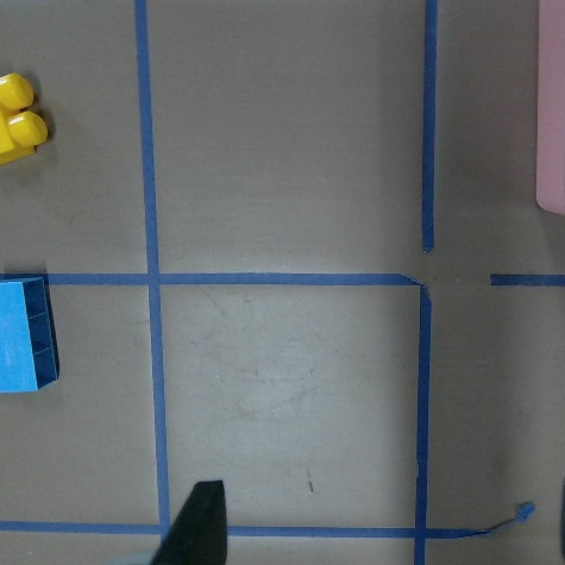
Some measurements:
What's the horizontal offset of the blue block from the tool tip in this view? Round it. Left by 30 cm
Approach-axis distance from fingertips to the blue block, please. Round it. About 30 cm
